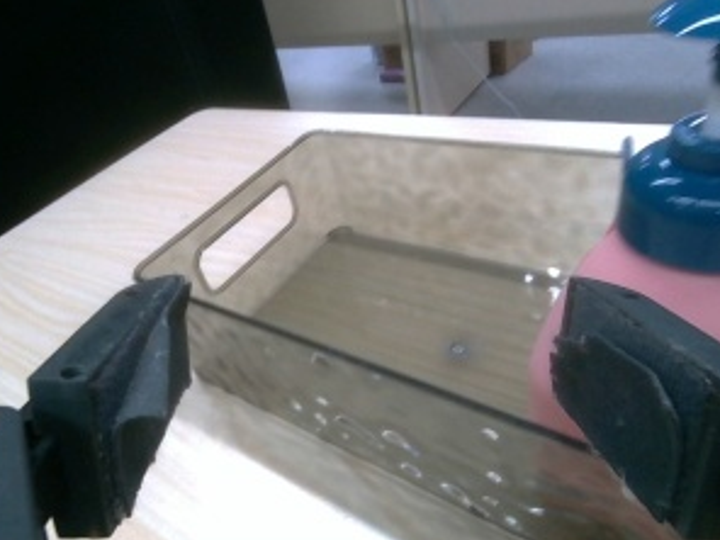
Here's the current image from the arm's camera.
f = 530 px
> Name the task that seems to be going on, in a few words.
Moving a bottle into or out of a bin
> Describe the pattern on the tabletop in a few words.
Light wood grain
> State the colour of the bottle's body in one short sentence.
The bottle's body is pink.
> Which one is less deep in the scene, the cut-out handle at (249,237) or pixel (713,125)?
Looking at the cut-out handle at (249,237) and pixel (713,125), what sits nearer the lens is pixel (713,125).
